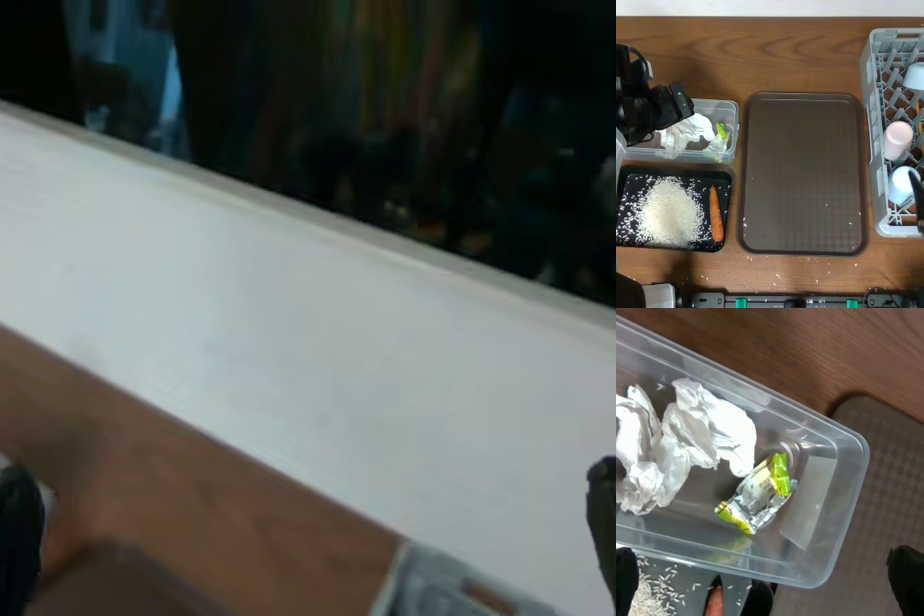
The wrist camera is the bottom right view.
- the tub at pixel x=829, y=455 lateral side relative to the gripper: right
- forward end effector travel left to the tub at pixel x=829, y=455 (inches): 6.8
